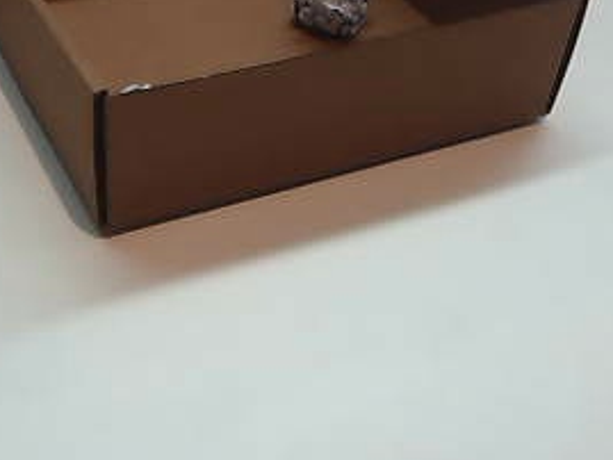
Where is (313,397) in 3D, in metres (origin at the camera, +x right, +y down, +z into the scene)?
(0.002, 0.052, 0.329)

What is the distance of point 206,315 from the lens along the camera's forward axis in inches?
13.75

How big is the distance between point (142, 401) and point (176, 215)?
0.086 metres

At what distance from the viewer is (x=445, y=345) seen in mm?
352

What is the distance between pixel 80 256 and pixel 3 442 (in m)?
0.082

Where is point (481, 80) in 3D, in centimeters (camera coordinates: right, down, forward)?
(6.8, -5.9, 41.6)

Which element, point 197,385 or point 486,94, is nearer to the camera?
point 197,385

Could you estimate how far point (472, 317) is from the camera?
0.364 metres

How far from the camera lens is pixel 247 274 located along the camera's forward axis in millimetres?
366

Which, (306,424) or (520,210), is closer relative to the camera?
(306,424)

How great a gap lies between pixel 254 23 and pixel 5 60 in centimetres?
12.0

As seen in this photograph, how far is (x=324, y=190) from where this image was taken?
0.404 meters

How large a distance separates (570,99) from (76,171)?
0.222 meters

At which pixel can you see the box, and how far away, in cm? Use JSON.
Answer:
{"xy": [331, 110], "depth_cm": 38.6}

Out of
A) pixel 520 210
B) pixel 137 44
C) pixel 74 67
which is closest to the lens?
pixel 74 67

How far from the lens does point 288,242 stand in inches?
14.99

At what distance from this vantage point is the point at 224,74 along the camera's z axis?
0.348 metres

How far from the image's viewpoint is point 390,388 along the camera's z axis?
0.336 meters
